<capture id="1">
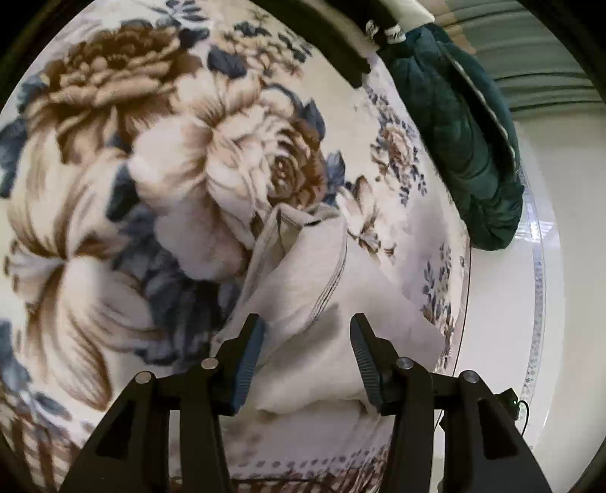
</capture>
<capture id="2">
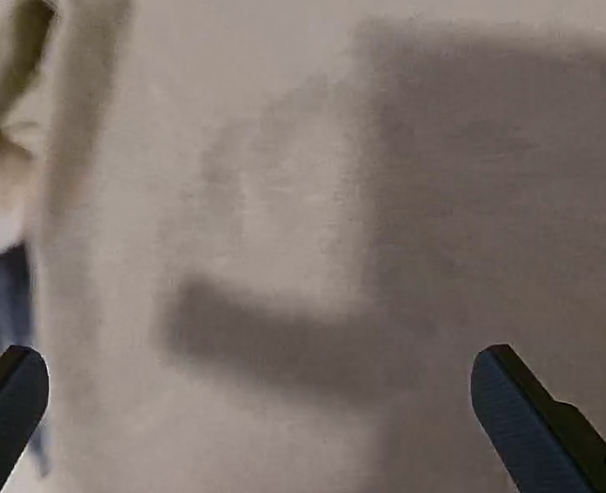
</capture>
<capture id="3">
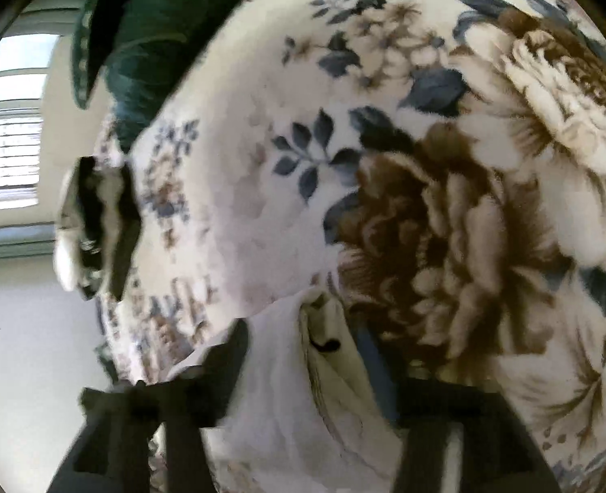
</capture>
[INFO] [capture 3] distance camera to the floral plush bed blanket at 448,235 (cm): 13.1
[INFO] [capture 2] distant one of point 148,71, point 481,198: point 148,71
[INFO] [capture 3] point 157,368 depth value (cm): 41.5
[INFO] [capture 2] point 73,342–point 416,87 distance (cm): 16.7
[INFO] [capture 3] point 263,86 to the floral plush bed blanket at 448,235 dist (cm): 21.7
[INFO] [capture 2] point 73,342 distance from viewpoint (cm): 19.1
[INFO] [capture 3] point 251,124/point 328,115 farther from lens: point 251,124
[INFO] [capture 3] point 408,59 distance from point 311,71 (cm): 8.6
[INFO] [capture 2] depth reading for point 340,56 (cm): 18.4
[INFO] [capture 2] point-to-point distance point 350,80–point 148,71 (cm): 8.5
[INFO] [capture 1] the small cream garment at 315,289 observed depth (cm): 13.9
